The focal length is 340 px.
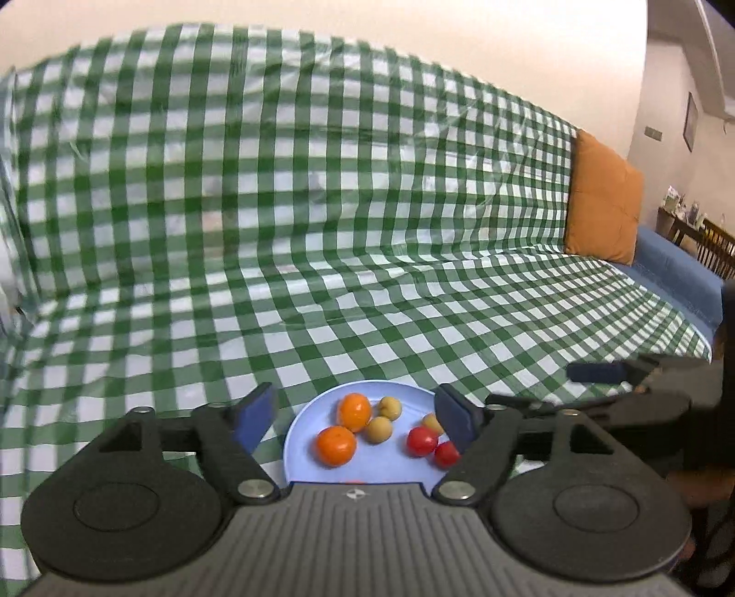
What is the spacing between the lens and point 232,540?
0.145ft

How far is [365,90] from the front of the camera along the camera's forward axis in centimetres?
55.3

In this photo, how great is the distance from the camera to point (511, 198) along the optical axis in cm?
81.1

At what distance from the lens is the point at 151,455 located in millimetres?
63

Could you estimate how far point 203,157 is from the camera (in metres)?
0.458

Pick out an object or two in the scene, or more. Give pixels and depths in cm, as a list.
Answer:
- orange cushion (602, 198): 93.2 cm

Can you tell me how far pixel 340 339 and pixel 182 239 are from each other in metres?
0.307

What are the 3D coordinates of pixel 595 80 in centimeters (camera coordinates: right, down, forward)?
(98.0, -93.3, 91.5)

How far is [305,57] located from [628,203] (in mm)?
1232

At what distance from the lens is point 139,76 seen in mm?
360

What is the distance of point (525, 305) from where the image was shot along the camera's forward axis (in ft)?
2.105

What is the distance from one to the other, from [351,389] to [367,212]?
0.392m

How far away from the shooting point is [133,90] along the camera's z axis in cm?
36.6

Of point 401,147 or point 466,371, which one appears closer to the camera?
point 466,371

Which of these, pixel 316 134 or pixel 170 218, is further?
pixel 316 134

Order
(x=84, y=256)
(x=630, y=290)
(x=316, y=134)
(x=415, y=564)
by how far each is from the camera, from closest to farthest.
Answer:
(x=415, y=564)
(x=84, y=256)
(x=316, y=134)
(x=630, y=290)

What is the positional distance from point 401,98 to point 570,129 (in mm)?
721

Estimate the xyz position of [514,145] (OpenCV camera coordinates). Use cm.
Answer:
(41.6, -42.9, 76.9)
